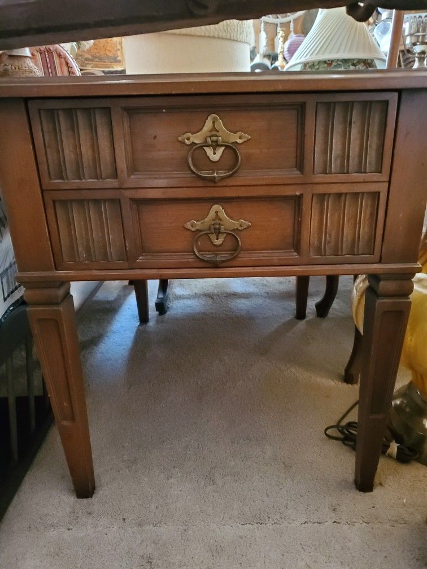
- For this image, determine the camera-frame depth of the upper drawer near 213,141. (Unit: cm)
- Roughly 73.3 cm
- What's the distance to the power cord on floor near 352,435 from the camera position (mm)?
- Roughly 1008 mm
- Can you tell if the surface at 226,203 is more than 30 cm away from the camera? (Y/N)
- Y
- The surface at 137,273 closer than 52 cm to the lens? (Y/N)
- N
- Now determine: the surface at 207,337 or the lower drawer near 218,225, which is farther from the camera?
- The surface at 207,337
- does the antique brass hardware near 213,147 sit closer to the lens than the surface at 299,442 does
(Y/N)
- Y
